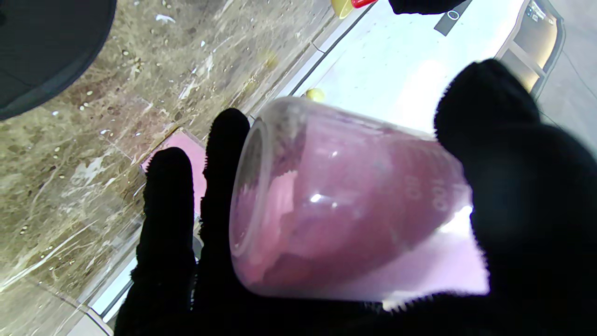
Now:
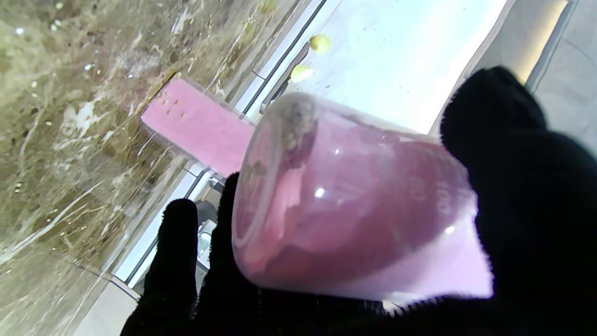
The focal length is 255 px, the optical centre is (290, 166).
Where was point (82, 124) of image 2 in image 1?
[89, 174]
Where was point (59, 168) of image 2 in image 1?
[62, 211]
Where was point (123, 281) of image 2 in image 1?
[98, 314]
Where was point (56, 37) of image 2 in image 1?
[82, 113]
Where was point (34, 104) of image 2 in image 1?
[53, 163]
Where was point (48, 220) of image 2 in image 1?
[42, 256]
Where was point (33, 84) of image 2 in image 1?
[56, 149]
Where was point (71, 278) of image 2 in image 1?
[49, 310]
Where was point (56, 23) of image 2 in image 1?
[84, 105]
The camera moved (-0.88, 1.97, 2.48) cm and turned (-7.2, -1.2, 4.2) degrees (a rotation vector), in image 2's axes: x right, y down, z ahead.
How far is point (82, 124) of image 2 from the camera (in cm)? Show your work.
In image 1: (89, 174)
Lens distortion: small
Without the rotation = (89, 174) rotated by (7.2, 1.2, -4.2) degrees = (97, 156)
Shift in y = 156 - 124 = 32 px
Pixels from centre = 156 - 166 = -10 px
Depth = (focal length * move down - pixels from centre * move ahead) / shift = (255 * 1.97 - (-10) * 2.48) / 32 = (502.35 - (-24.8)) / 32 = 527.15 / 32 = 16.5 cm
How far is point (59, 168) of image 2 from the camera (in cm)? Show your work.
In image 1: (62, 211)
Lens distortion: small
Without the rotation = (62, 211) rotated by (7.2, 1.2, -4.2) degrees = (78, 194)
Shift in y = 194 - 168 = 26 px
Pixels from centre = 194 - 166 = 28 px
Depth = (focal length * move down - pixels from centre * move ahead) / shift = (255 * 1.97 - 28 * 2.48) / 26 = (502.35 - 69.44) / 26 = 432.91 / 26 = 16.7 cm
